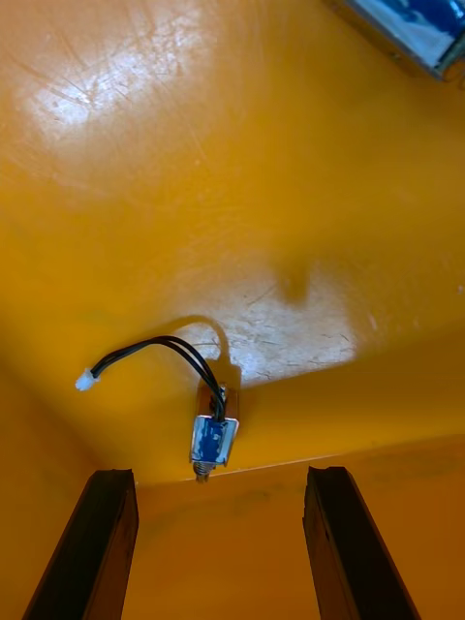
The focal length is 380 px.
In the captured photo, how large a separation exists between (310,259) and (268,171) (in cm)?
2.8

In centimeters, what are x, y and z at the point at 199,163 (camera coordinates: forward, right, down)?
(9.8, -0.6, -3.5)

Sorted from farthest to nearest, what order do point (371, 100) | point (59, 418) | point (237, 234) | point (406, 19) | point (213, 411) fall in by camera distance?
point (59, 418)
point (213, 411)
point (237, 234)
point (371, 100)
point (406, 19)

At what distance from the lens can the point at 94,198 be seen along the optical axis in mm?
106

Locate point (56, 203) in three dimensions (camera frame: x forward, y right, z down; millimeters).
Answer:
(108, -48, -28)

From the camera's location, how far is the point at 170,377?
0.143 metres

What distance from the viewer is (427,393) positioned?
5.34 inches

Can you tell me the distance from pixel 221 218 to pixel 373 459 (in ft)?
0.382

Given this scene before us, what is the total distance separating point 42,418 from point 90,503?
84 millimetres

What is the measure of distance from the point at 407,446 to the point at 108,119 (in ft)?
0.512

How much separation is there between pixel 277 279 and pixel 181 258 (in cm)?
2.9

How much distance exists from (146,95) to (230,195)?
0.102ft

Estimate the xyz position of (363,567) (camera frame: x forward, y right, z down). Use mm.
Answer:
(72, 27, 51)

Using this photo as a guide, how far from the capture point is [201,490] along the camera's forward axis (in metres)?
0.175

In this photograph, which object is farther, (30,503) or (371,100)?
(30,503)

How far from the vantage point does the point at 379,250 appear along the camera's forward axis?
10.7 centimetres

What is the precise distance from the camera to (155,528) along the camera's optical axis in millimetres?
171

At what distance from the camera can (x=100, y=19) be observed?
8.3 cm

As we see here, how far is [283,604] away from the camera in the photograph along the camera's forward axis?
13.0cm

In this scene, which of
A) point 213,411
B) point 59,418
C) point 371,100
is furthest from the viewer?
point 59,418

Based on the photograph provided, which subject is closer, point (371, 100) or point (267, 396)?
point (371, 100)

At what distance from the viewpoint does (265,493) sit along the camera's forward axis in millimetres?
162

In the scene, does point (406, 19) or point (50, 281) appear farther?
point (50, 281)
